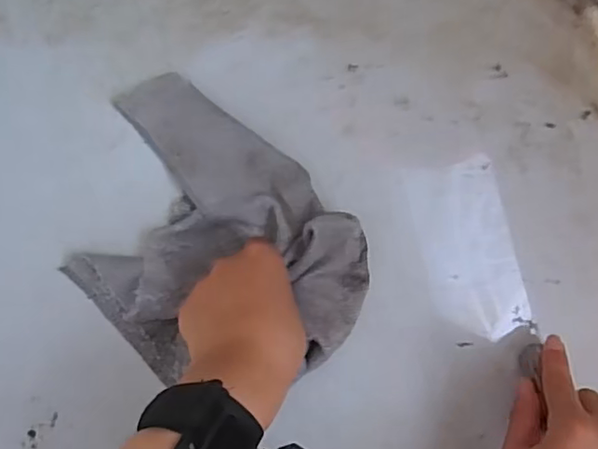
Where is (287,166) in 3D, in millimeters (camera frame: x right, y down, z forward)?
(-8, -33, 363)

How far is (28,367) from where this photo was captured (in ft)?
1.21

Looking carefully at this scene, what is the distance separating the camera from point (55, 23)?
36.6 centimetres

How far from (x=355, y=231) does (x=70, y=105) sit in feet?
0.64

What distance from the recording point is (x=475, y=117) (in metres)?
0.39

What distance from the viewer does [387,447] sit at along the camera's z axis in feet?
1.25

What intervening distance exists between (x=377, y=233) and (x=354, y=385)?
0.10 m

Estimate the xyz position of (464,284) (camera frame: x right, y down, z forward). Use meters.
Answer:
(0.107, 0.042, 0.388)

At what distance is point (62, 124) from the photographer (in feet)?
1.21

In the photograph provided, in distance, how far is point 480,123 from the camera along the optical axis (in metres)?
0.39

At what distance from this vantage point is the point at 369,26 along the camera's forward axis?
1.253 ft

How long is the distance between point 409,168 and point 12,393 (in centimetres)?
30.2

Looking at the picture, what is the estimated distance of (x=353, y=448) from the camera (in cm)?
37.8

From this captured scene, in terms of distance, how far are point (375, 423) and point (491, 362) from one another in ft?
0.28

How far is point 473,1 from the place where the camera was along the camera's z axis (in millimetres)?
383

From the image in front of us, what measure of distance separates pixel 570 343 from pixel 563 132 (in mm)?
135

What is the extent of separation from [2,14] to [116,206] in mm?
133

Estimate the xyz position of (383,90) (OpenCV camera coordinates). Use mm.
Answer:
(51, -80, 384)
